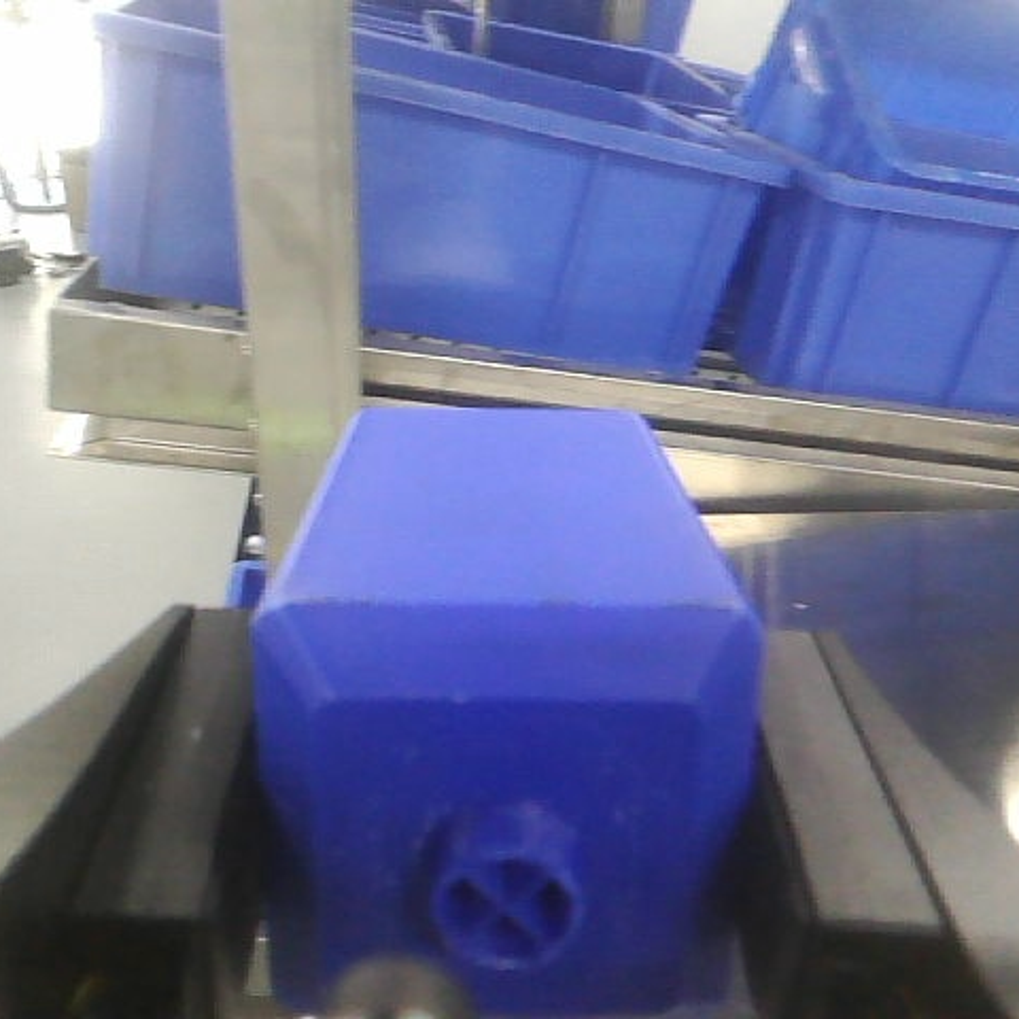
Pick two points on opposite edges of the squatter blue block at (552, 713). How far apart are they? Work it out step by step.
Real size: about 4.1 cm
Edge pixels: (255, 705), (758, 720)
Size in pixels = sqrt((758 - 255)^2 + (720 - 705)^2) = 503 px
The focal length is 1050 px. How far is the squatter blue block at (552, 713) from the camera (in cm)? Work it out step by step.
Depth = focal length * real size / size in pixels = 1050 * 4.1 / 503 = 8.6 cm
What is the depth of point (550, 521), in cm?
9.6
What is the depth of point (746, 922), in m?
0.09
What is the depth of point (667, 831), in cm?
8.5
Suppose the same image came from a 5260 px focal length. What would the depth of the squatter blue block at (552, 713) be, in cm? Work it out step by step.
Depth = focal length * real size / size in pixels = 5260 * 4.1 / 503 = 42.9 cm
